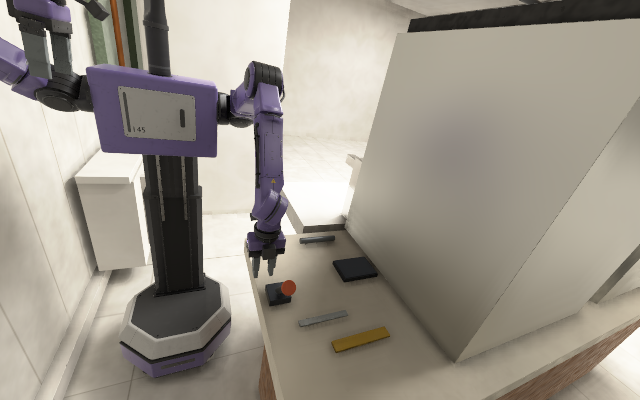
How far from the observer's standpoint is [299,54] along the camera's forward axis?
17.183ft

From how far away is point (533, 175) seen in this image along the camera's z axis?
1.553ft

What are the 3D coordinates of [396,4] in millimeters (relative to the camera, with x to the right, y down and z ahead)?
(1637, -4182, 5486)

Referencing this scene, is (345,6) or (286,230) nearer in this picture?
(286,230)

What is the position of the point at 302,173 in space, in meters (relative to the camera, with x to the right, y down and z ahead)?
(-0.270, -0.409, 3.956)

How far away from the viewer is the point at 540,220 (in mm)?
465

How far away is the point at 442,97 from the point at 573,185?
0.343 m

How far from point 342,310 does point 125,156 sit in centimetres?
161.2

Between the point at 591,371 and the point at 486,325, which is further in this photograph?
the point at 591,371

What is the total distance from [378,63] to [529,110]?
20.764 feet

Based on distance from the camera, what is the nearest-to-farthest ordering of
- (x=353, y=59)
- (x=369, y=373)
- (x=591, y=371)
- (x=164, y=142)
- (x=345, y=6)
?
1. (x=369, y=373)
2. (x=164, y=142)
3. (x=591, y=371)
4. (x=345, y=6)
5. (x=353, y=59)

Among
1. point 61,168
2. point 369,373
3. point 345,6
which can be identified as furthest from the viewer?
point 345,6

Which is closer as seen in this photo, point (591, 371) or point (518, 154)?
point (518, 154)

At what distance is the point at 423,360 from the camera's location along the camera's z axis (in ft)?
2.050

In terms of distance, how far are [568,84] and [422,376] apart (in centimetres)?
64.4

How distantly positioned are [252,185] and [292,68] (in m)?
3.793

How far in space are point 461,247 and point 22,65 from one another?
116.1cm

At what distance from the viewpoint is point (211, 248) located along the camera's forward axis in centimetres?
209.2

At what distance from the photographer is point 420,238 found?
72.1cm

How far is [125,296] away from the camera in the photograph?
5.158 feet

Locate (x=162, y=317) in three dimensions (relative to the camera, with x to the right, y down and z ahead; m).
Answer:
(-0.760, 0.567, 1.237)

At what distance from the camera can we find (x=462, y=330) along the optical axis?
60.9 cm

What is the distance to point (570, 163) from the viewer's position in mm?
426
